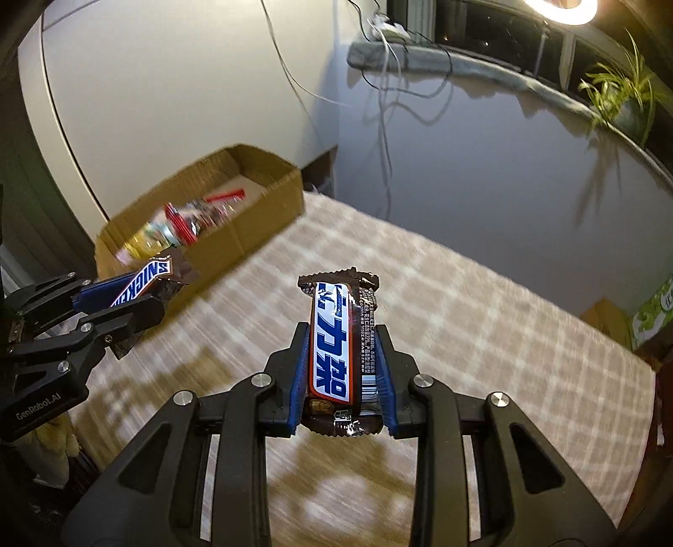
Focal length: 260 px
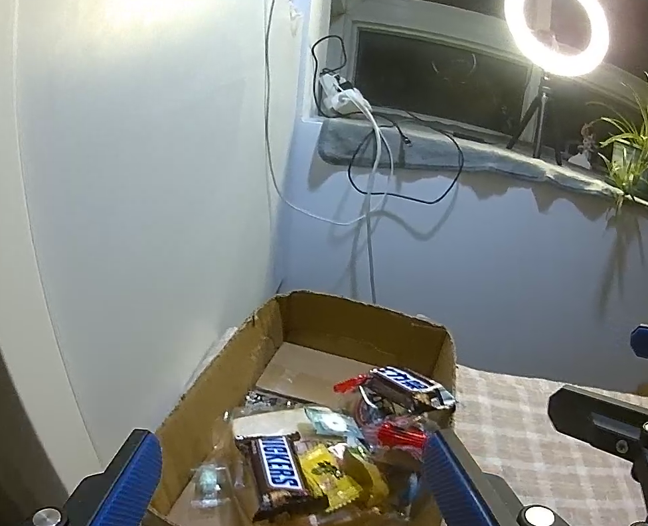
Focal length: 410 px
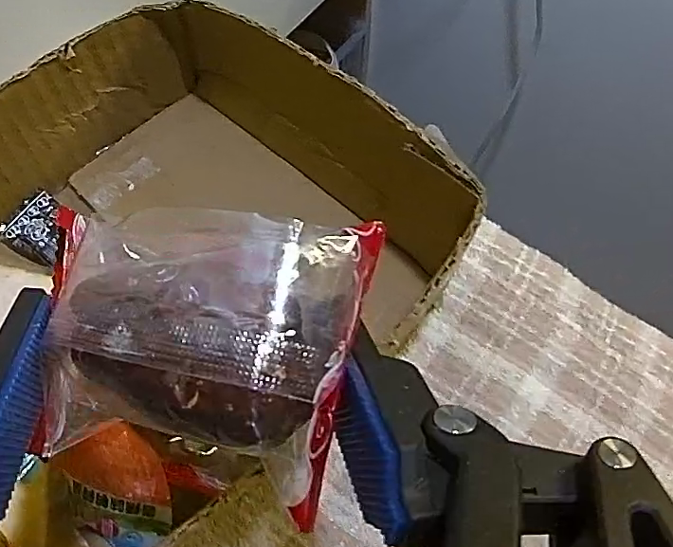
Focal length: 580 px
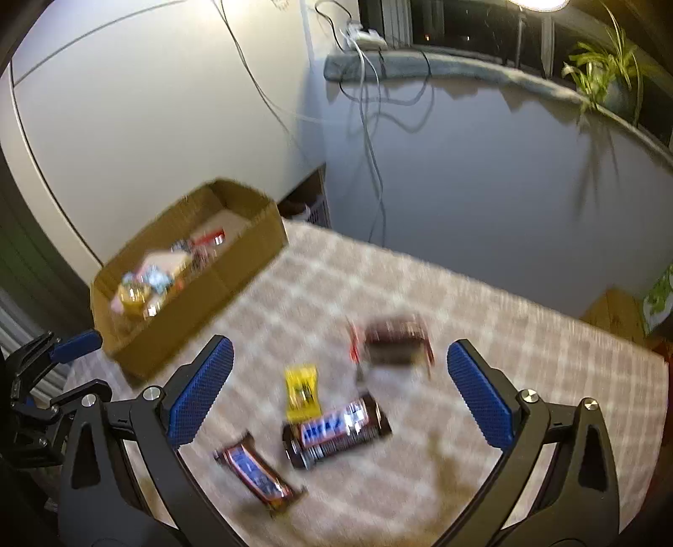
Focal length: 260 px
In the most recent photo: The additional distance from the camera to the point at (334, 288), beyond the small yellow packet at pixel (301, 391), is 7.7 centimetres.
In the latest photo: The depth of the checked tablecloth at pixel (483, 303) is 23.5 centimetres.
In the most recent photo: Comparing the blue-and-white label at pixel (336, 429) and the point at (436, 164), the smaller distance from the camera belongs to the blue-and-white label at pixel (336, 429).
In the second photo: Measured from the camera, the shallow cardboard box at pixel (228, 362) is 30.2 centimetres away.
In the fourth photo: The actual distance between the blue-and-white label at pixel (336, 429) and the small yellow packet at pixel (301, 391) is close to 4.7 centimetres.
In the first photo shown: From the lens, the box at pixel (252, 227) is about 26.4 centimetres away.
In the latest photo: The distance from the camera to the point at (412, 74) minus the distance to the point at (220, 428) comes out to 25.4 centimetres.
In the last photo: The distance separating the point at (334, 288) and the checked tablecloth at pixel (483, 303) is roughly 15.9 centimetres.
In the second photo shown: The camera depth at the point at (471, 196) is 73.2 centimetres.
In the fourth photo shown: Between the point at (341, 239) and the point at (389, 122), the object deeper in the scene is the point at (389, 122).
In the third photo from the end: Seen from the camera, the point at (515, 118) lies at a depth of 135.2 centimetres.
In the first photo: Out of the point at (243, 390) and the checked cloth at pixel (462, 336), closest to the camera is the point at (243, 390).
